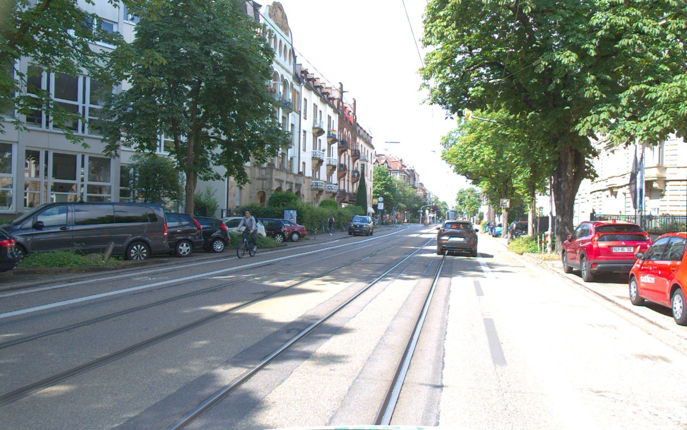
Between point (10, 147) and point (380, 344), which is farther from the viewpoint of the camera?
point (10, 147)

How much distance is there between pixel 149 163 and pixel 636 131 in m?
25.7

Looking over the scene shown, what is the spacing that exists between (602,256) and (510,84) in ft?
36.4

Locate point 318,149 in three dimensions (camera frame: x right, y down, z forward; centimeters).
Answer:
(-390, -771, 7500)

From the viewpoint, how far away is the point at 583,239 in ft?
54.8

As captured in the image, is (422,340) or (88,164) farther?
(88,164)

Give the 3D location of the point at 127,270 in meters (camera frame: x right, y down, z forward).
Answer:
(-6.11, 1.55, 15.90)

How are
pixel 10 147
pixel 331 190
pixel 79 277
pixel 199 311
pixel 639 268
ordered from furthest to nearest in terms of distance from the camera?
pixel 331 190 → pixel 10 147 → pixel 79 277 → pixel 639 268 → pixel 199 311

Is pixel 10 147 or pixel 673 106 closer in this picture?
pixel 673 106

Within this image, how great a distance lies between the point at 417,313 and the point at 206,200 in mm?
37523

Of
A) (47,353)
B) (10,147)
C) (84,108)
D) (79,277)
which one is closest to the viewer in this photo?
(47,353)

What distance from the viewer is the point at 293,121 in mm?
62749

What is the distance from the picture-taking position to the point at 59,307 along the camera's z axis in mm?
9192

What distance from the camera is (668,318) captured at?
9924mm

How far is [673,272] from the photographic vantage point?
391 inches

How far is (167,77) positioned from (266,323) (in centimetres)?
1705

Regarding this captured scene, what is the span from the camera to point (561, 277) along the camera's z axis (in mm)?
17050

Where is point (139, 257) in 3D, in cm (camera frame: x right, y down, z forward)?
(-658, 138, 1813)

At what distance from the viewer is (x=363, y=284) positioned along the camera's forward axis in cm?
1331

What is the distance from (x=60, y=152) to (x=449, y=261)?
19420 mm

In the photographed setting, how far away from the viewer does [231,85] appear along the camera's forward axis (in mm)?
25083

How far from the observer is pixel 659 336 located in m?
8.17

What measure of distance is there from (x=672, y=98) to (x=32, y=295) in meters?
17.4
